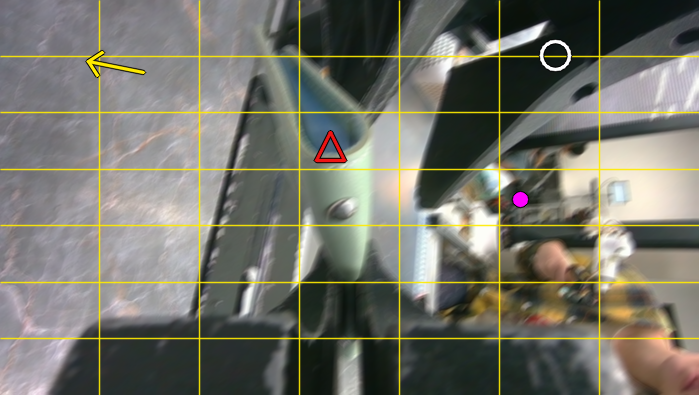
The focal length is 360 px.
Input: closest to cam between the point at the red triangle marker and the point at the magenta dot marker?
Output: The point at the red triangle marker is the nearer one.
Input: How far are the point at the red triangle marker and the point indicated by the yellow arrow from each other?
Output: Close to 11.0 inches.
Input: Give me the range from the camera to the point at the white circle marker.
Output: It's 5.4 inches away.
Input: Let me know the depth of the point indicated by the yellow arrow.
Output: I'd say 10.3 inches.
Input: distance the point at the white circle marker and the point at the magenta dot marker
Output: Just about 214.3 inches.
